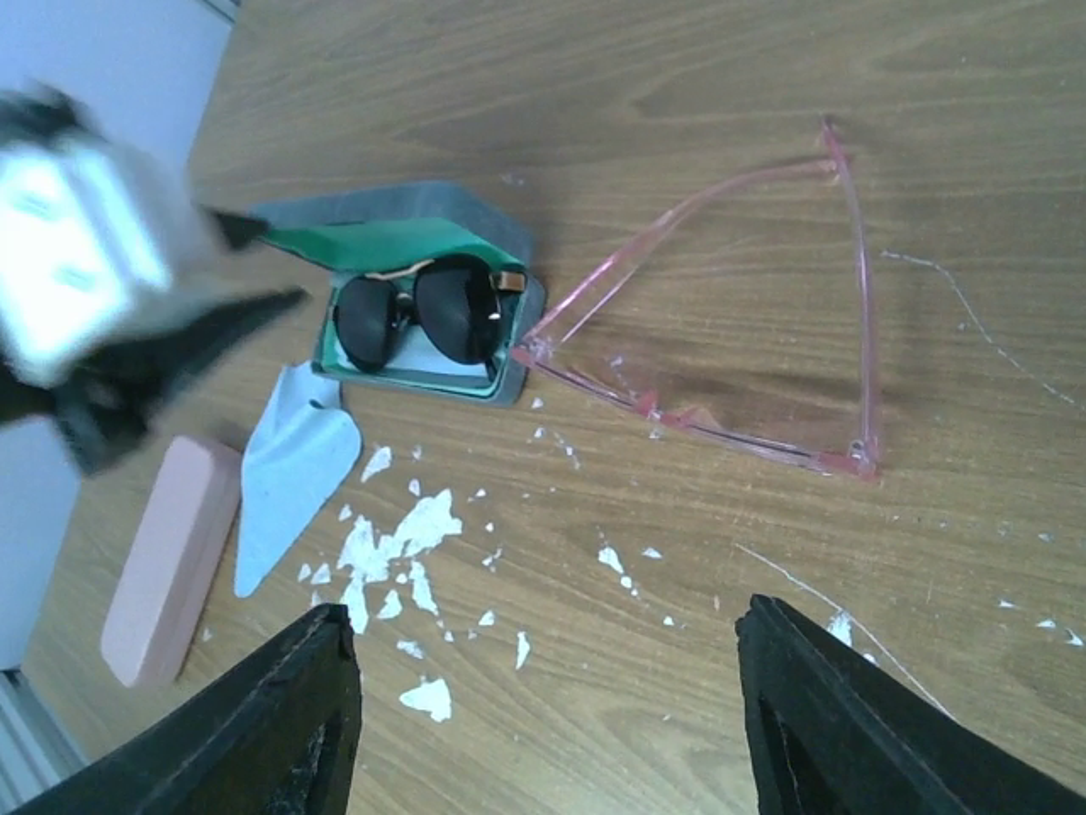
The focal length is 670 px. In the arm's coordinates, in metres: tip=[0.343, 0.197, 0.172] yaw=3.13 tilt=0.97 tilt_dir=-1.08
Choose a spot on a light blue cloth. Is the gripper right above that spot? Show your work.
Light blue cloth: at (302, 449)
Where the gripper would land: (830, 641)
Gap right in the image ≈ -0.293 m
Gap up in the image ≈ 0.119 m
Image right, in the arm's axes = (cos(yaw), sin(yaw)) = (cos(3.13), sin(3.13)) = (-1.000, 0.012)
Image up, in the arm's axes = (-sin(yaw), cos(yaw)) = (-0.012, -1.000)
Move = gap right × image right + gap up × image up = -0.293 × (-1.000, 0.012) + 0.119 × (-0.012, -1.000) = (0.292, -0.123) m
Goal = tip + move = (0.343, 0.197) + (0.292, -0.123) = (0.635, 0.074) m
Length of the move = √(0.292² + (-0.123)²) = 0.317 m
Lined up (within 0.02 m)? 0.317 ≥ 0.02, so no
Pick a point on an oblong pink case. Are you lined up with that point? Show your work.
Oblong pink case: at (163, 586)
Where the gripper would land: (830, 641)
Gap right in the image ≈ -0.398 m
Gap up in the image ≈ 0.039 m
Image right, in the arm's axes = (cos(yaw), sin(yaw)) = (cos(3.13), sin(3.13)) = (-1.000, 0.012)
Image up, in the arm's axes = (-sin(yaw), cos(yaw)) = (-0.012, -1.000)
Move = gap right × image right + gap up × image up = -0.398 × (-1.000, 0.012) + 0.039 × (-0.012, -1.000) = (0.398, -0.044) m
Goal = tip + move = (0.343, 0.197) + (0.398, -0.044) = (0.741, 0.153) m
Length of the move = √(0.398² + (-0.044)²) = 0.400 m
Lined up (within 0.02 m)? 0.400 ≥ 0.02, so no
